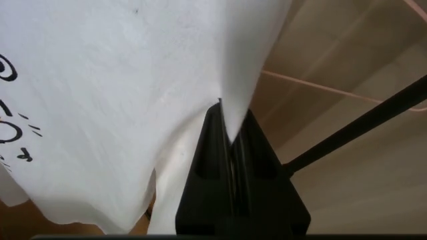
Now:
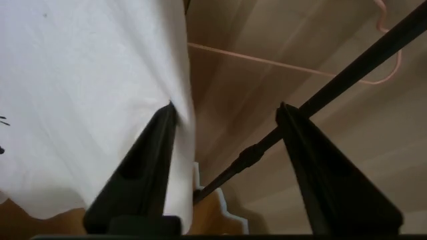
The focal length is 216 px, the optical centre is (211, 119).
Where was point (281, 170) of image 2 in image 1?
[301, 192]
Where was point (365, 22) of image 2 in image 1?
[408, 47]
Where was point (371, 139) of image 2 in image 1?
[407, 169]
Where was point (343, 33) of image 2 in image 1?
[382, 57]
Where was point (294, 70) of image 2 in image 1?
[325, 91]
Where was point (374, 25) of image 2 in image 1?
[419, 50]
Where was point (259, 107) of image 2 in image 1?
[283, 125]
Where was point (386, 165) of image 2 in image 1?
[423, 199]
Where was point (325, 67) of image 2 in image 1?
[359, 90]
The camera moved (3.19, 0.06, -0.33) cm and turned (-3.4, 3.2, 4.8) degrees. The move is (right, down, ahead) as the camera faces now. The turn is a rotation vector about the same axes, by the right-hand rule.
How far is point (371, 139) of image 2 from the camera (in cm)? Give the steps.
Match in image 1: (407, 169)
Lens distortion: small
Corrected for the turn = (407, 169) rotated by (3.4, -3.2, -4.8) degrees = (387, 139)
Disparity in x = 387 - 371 = 16 px
Pixels from centre = 387 - 211 = 176 px
Depth = (focal length * move right - pixels from centre * move ahead) / disparity = (216 * 3.19 - 176 * (-0.33)) / 16 = (689.04 - (-58.08)) / 16 = 747.12 / 16 = 46.7 cm
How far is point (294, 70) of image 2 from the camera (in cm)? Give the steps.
Match in image 1: (325, 91)
Lens distortion: small
Corrected for the turn = (325, 91) rotated by (3.4, -3.2, -4.8) degrees = (308, 70)
Disparity in x = 308 - 294 = 14 px
Pixels from centre = 308 - 211 = 97 px
Depth = (focal length * move right - pixels from centre * move ahead) / disparity = (216 * 3.19 - 97 * (-0.33)) / 14 = (689.04 - (-32.01)) / 14 = 721.05 / 14 = 51.5 cm
